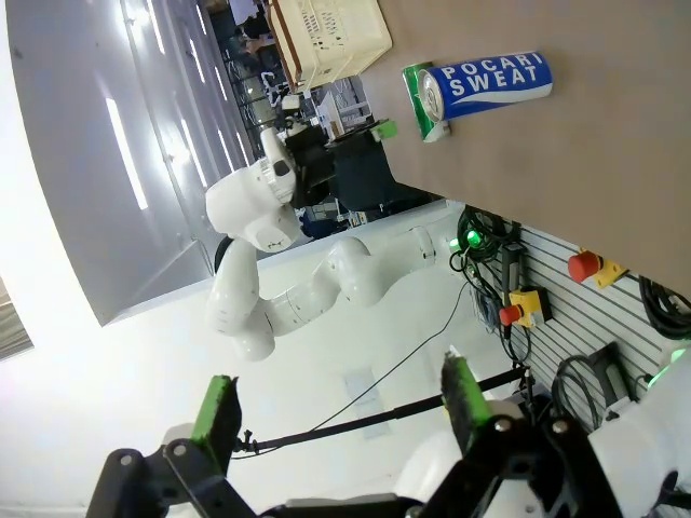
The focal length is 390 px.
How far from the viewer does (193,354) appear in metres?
2.084

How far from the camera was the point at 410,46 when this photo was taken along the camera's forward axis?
2.072ft

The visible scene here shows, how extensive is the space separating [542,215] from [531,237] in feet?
1.084

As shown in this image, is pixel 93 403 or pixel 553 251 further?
pixel 93 403

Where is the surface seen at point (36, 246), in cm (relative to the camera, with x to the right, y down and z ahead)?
(-181.2, -11.9, 177.6)

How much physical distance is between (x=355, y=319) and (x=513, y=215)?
1671mm

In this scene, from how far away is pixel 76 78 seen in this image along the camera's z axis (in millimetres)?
2190

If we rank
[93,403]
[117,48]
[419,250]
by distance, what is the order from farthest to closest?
[117,48]
[93,403]
[419,250]

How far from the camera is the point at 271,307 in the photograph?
40.26 inches

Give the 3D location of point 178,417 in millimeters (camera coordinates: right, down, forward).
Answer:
(-1051, 951, 2187)

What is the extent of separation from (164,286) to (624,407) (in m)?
3.287

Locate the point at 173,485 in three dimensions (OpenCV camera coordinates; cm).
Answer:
(-4.7, 5.9, 8.7)

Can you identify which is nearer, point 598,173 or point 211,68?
point 598,173

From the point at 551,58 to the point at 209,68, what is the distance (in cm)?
674.1

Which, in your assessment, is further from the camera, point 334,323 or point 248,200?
point 334,323

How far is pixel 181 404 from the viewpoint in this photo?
2164 millimetres

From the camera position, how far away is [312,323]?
6.926 ft

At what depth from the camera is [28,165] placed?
163.7 cm

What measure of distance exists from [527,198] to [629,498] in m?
0.377

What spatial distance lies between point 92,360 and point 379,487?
2.108m

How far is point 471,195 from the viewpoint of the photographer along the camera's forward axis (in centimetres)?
65.2

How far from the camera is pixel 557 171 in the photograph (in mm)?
381

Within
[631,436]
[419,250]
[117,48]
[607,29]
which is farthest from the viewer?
[117,48]
